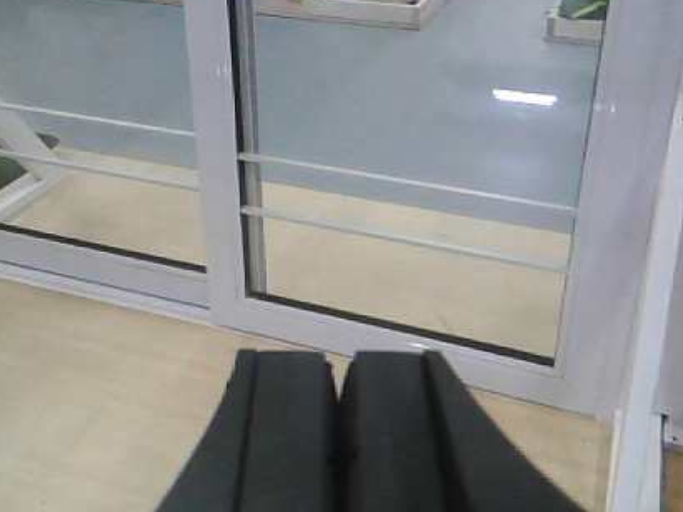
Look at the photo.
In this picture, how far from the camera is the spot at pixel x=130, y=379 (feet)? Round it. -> Depth: 5 ft.
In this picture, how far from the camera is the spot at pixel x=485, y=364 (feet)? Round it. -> Depth: 5 ft.
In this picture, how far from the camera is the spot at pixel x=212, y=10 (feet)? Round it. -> Depth: 4 ft.
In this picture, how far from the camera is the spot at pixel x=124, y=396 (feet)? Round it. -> Depth: 5 ft.
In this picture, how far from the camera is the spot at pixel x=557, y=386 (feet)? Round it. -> Depth: 5 ft.
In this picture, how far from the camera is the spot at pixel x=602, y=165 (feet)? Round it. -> Depth: 4 ft.
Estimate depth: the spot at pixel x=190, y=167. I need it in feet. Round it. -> Roughly 5 ft from the viewpoint.
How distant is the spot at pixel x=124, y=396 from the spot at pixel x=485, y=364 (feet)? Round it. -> 2 ft or so.
